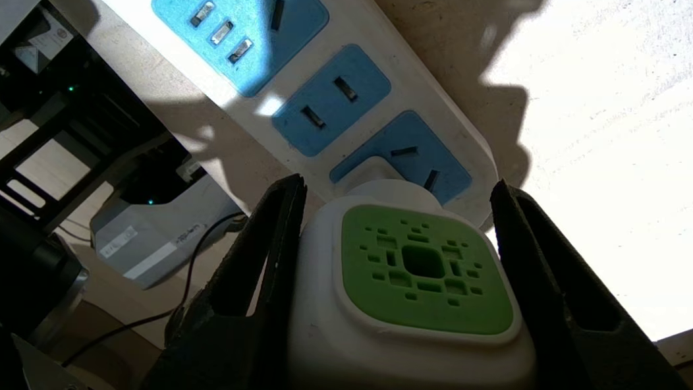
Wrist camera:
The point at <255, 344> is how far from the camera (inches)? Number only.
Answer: 2.9
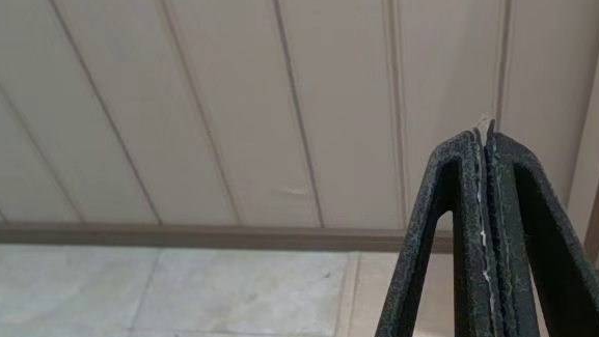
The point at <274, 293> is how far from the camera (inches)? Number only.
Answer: 38.6
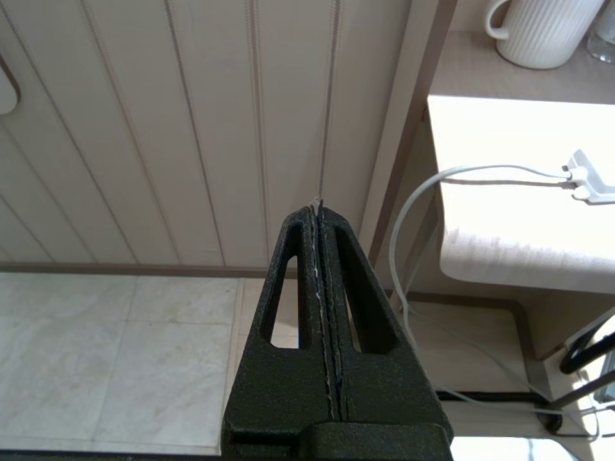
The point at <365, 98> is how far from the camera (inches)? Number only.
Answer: 28.4
